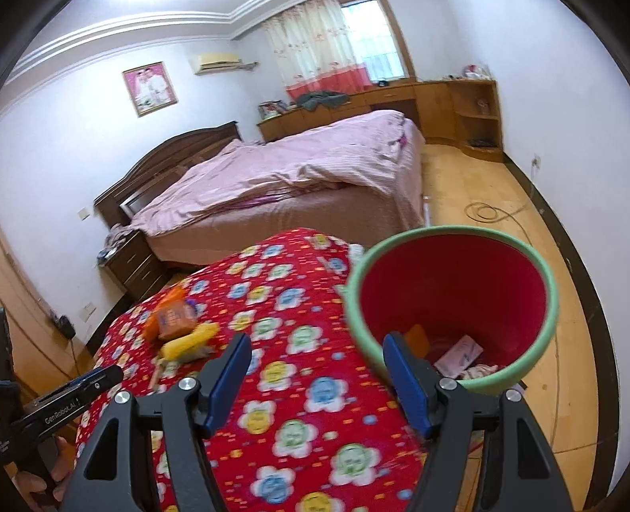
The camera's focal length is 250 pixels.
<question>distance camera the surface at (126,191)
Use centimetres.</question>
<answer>About 167.1 cm</answer>
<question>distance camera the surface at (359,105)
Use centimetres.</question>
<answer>About 256.5 cm</answer>
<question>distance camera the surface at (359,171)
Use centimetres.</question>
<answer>About 76.7 cm</answer>
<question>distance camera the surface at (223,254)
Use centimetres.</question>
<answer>About 127.2 cm</answer>
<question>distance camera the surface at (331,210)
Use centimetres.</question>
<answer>About 85.8 cm</answer>
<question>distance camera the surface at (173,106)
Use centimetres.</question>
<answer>About 201.4 cm</answer>
